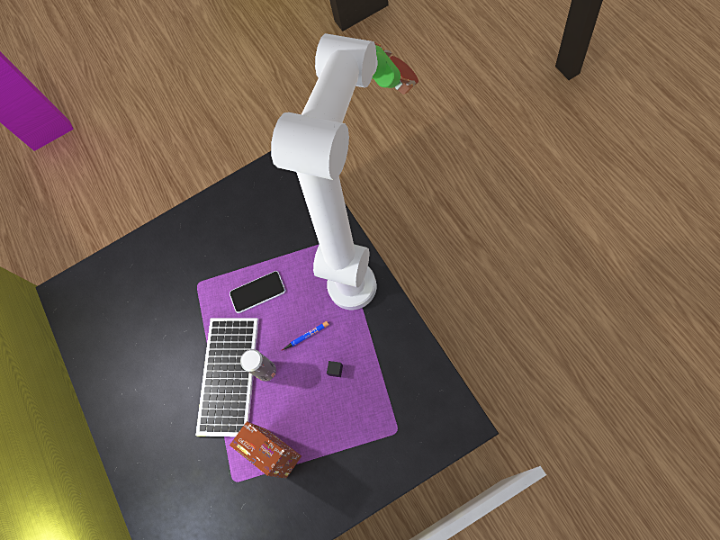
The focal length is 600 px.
(1) In this picture, how far from the camera is the box at (265,451)? [meters] Format: JSON
Solution: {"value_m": 1.30}
(2) Give me the range from the camera to the can at (258,364). [meters] Format: JSON
Solution: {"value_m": 1.40}
(3) What's the front-to-back distance from the coaster at (404,69) to the spot at (692,172), relative to the camera? [meters] Format: JSON
Solution: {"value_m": 0.82}
(4) depth of the phone at (256,292)
[meters] Format: JSON
Solution: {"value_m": 1.60}
(5) How far off is the spot at (236,339) from whoever took this picture? [meters] Format: JSON
Solution: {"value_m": 1.55}
(6) The spot at (257,367) — depth? [meters] Format: JSON
Solution: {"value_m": 1.40}
(7) What distance separates the spot at (220,382) from the camera? [meters] Format: JSON
Solution: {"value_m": 1.52}
(8) Work out how far the spot at (216,344) is from the camera's viewpoint. [meters] Format: JSON
Solution: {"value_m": 1.56}
